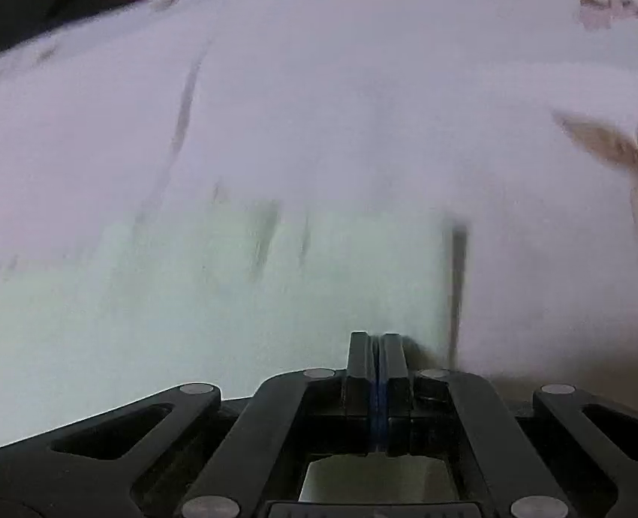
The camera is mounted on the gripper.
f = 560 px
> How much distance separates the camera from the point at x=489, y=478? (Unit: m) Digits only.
0.064
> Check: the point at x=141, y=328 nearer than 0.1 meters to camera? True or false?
false
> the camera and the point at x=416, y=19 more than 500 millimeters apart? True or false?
false
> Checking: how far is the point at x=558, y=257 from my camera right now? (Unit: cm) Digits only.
17.0
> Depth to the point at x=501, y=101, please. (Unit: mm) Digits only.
218
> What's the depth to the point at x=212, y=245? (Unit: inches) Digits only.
8.3
